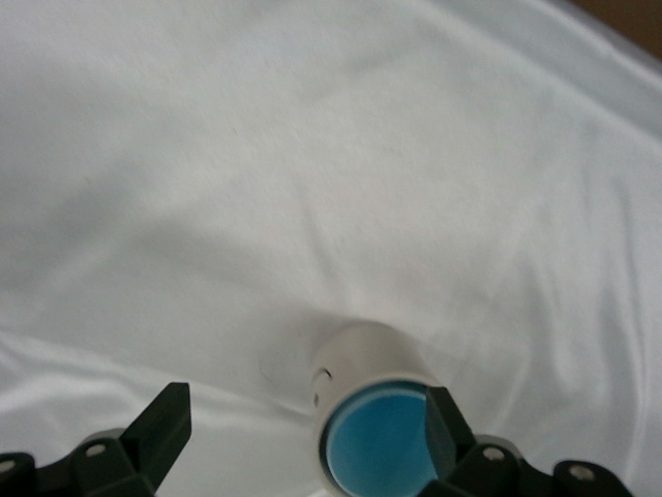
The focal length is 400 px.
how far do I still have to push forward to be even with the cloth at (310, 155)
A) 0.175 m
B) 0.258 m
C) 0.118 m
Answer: C)
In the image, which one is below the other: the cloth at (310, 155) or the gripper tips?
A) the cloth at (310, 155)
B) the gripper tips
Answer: B)
